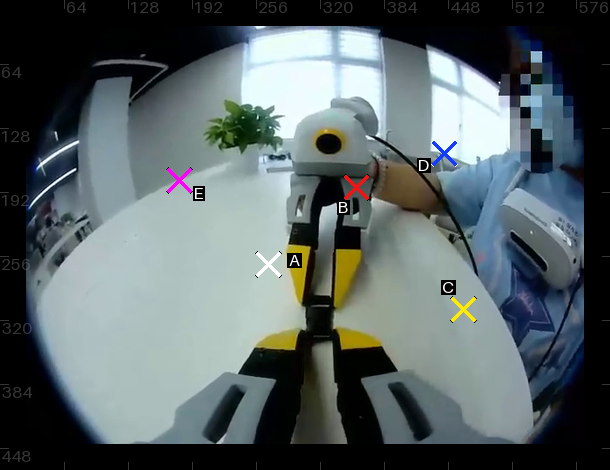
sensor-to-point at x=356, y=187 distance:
16.9 cm.
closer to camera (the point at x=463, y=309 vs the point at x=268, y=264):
The point at x=463, y=309.
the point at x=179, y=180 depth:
84.6 cm.
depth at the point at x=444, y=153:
181.1 cm.
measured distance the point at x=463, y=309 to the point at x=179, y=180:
126.5 cm.
